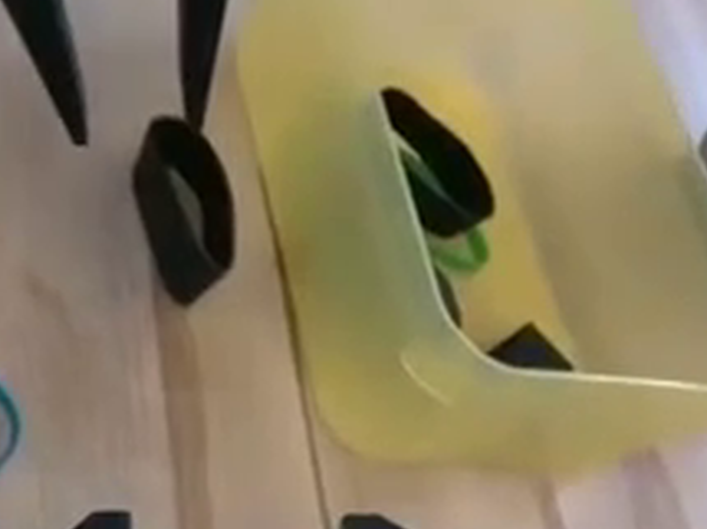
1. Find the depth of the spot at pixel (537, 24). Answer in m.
Around 0.426 meters.
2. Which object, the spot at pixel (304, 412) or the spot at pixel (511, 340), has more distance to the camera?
The spot at pixel (511, 340) is further away.
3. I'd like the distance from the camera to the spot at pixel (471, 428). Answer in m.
Approximately 0.293 meters.
